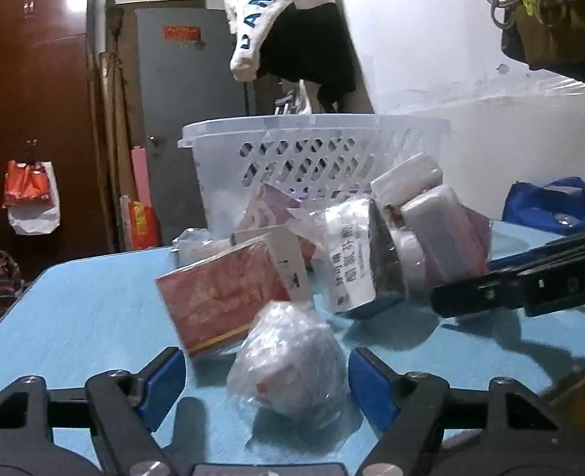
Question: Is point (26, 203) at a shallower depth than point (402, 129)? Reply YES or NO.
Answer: NO

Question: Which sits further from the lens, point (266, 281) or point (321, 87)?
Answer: point (321, 87)

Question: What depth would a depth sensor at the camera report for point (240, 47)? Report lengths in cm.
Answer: 125.0 cm

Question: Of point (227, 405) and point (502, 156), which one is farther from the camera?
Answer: point (502, 156)

